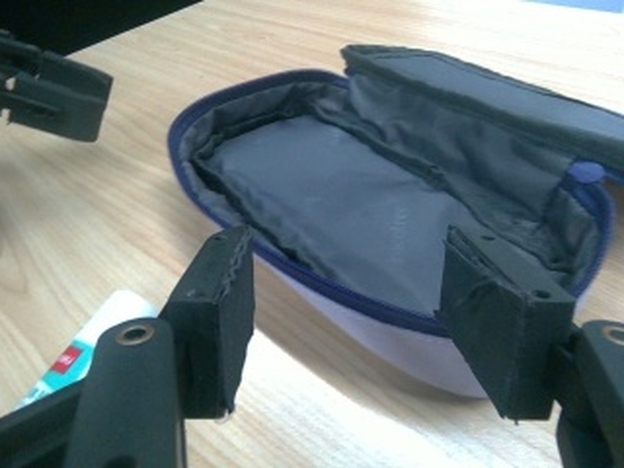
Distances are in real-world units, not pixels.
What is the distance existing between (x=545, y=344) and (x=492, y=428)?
9.7cm

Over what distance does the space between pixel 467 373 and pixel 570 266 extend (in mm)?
71

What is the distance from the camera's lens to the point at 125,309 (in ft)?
0.56

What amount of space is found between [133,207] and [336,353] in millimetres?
157

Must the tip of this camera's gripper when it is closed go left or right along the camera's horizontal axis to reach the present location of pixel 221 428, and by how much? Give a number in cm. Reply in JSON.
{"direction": "left", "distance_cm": 4.3}

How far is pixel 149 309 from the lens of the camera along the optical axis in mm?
175

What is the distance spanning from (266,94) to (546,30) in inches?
10.97

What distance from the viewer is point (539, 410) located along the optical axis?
0.07 meters

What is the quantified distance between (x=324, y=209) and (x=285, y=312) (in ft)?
0.21

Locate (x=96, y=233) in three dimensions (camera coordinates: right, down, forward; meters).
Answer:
(-0.124, -0.001, 0.243)

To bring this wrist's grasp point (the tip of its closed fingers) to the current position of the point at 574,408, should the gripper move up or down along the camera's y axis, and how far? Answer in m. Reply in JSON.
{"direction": "down", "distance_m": 0.021}

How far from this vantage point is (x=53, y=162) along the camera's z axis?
300mm

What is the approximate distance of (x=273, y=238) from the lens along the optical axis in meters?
0.21

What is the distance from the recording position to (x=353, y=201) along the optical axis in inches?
9.00

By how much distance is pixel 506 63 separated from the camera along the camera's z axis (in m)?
0.34

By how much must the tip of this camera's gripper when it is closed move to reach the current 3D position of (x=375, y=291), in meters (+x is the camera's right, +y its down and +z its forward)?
(0.018, 0.018, 0.070)

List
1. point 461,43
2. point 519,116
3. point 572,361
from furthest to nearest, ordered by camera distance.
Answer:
point 461,43, point 519,116, point 572,361

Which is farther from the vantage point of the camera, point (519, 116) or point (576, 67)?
point (576, 67)

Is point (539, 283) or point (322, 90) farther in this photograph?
point (322, 90)

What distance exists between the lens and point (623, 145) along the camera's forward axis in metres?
0.17

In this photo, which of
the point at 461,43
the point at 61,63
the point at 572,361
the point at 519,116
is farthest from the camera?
the point at 461,43

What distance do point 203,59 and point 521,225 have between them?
329 mm

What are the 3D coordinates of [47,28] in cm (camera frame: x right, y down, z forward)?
(-32.5, -25.3, 51.8)

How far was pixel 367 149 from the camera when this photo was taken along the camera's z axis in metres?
0.26

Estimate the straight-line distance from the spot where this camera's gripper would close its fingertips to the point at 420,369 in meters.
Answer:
0.07

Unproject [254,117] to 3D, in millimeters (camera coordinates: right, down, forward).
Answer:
(-38, -77, 280)
